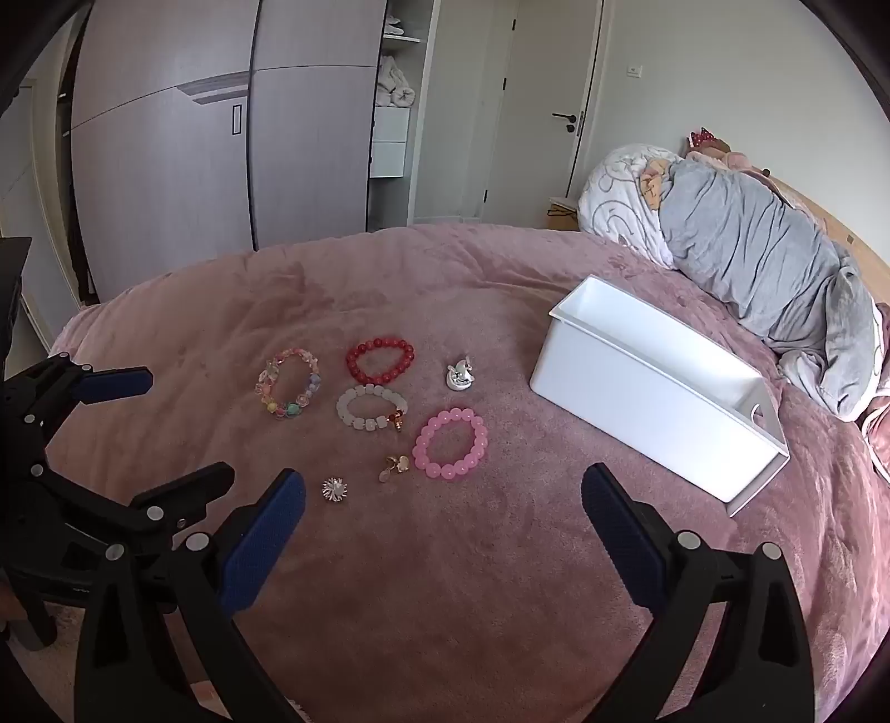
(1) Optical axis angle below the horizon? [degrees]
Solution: 41
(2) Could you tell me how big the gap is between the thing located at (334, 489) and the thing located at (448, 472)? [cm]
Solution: 6
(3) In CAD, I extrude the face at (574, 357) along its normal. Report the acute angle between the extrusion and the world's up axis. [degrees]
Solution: 87
